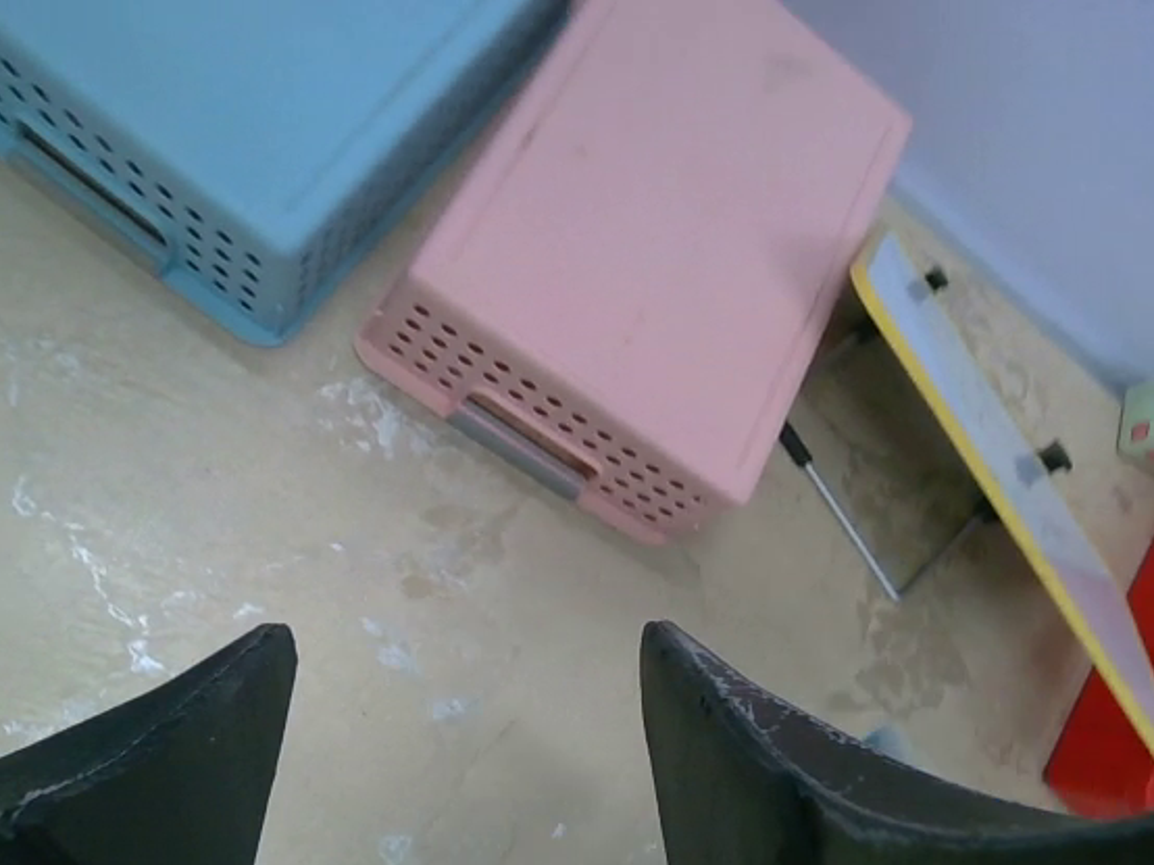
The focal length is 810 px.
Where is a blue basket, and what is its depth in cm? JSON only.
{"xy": [246, 138], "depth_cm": 32.5}
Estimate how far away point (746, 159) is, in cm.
41.2
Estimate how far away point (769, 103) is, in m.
0.423
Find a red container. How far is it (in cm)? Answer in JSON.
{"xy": [1105, 774], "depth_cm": 49.1}
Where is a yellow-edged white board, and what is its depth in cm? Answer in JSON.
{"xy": [1025, 503], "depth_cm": 40.0}
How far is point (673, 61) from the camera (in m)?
0.406
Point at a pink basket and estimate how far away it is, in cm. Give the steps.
Pixel: (613, 305)
Opposite edges: (497, 134), (813, 346)
Span in the image = sqrt((813 - 497)^2 + (346 - 134)^2) = 381 px
True span ≈ 18.7 cm
Depth = focal length * true span / span in the image = 810 * 18.7 / 381 = 39.8 cm
